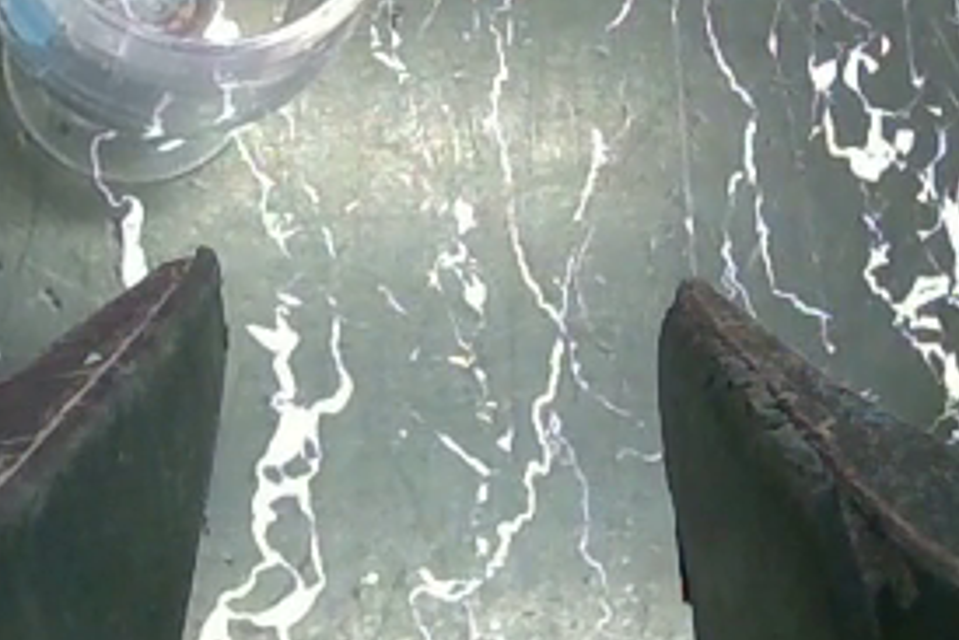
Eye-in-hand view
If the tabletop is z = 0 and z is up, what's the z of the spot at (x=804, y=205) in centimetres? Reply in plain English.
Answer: It's 0.0 centimetres up.
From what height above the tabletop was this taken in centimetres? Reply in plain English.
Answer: It's 37.2 centimetres up.
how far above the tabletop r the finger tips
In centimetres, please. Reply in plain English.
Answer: The tips are 22.7 centimetres up.
